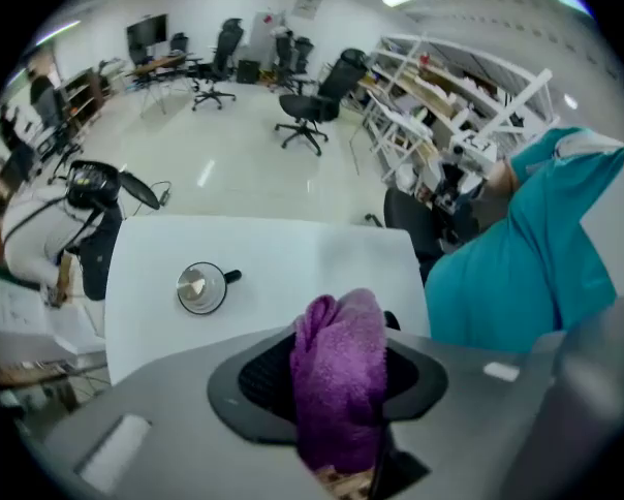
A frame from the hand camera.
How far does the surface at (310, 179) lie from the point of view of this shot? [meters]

About 1.407 m from the camera.

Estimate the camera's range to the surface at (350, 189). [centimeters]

The surface at (350, 189) sits about 149.2 cm away.

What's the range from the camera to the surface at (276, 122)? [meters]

The depth is 1.634 m.

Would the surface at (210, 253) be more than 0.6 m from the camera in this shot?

no

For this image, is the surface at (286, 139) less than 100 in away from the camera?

yes

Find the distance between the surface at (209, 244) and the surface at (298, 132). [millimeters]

About 1711 mm apart.

